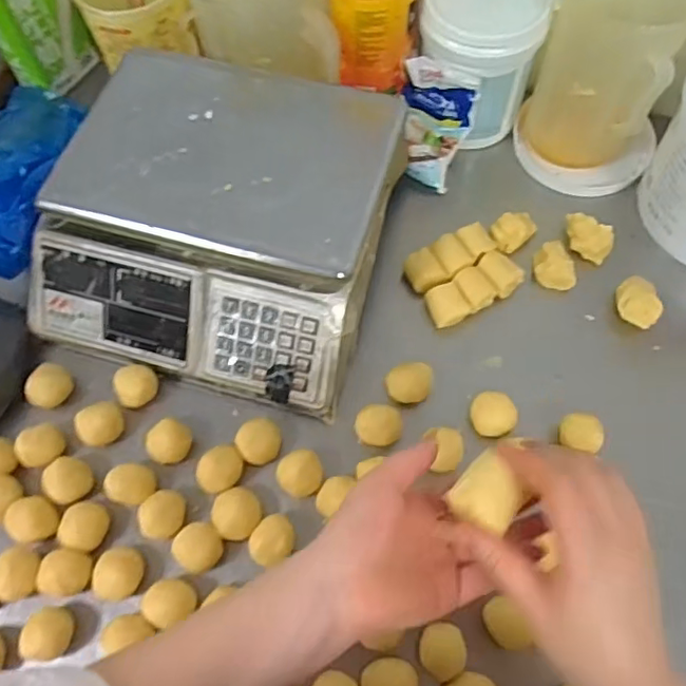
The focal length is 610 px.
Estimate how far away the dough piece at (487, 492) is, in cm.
36.2
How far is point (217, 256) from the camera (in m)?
0.575
